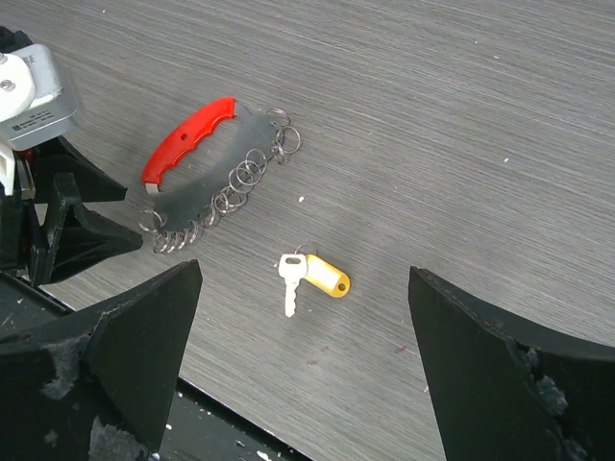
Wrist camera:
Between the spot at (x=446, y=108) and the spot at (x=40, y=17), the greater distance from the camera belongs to the spot at (x=40, y=17).
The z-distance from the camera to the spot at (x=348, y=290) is 314 millimetres.
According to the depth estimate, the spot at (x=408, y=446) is 291 millimetres from the camera.
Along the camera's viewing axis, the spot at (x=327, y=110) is 339 millimetres out.
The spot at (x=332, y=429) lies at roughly 303 millimetres from the camera.
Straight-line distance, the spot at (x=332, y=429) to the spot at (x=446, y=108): 284 millimetres.
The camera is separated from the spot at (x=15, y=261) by 247 millimetres.
